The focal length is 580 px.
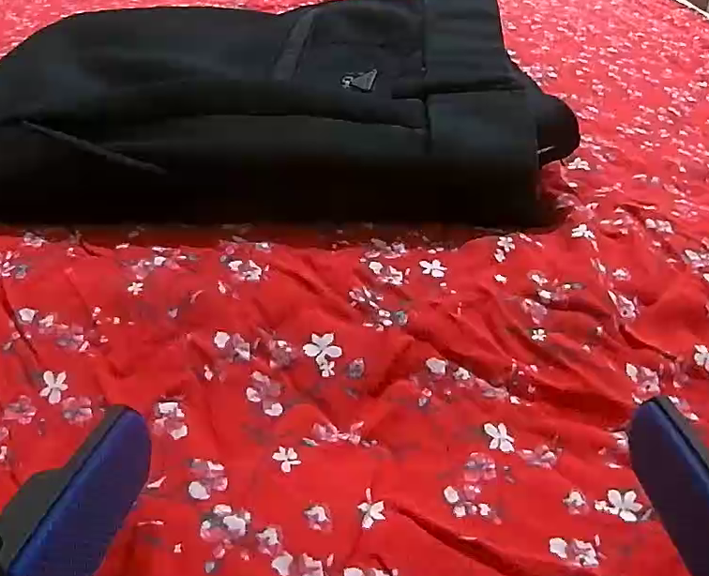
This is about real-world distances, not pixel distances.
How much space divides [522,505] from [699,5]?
195.4 cm

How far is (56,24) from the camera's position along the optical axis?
1.020 ft

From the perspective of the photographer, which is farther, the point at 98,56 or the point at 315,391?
the point at 98,56

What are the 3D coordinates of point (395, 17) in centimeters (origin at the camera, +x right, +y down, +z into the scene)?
(2.1, -14.4, 28.4)

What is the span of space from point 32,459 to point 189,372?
50 mm

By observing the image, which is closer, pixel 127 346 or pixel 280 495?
pixel 280 495

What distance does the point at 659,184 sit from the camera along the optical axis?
0.258m

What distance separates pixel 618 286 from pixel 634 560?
96 millimetres

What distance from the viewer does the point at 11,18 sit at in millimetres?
550

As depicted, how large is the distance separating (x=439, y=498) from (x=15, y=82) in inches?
11.32

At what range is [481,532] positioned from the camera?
4.76 inches

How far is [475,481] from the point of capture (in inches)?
5.20

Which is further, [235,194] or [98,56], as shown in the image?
[98,56]

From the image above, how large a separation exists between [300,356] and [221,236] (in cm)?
5.7

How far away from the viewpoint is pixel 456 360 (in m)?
0.161

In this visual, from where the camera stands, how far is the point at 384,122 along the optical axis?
202mm

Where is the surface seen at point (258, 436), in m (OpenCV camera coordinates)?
(-0.024, 0.037, 0.139)

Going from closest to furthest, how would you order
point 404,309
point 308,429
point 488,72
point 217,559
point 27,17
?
point 217,559 < point 308,429 < point 404,309 < point 488,72 < point 27,17

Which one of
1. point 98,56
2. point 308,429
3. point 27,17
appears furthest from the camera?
point 27,17

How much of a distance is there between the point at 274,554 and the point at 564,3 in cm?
75.0

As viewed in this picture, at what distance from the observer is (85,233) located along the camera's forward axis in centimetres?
19.0

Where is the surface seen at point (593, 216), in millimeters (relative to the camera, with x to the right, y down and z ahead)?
(94, -27, 212)

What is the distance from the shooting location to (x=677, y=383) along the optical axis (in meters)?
0.156
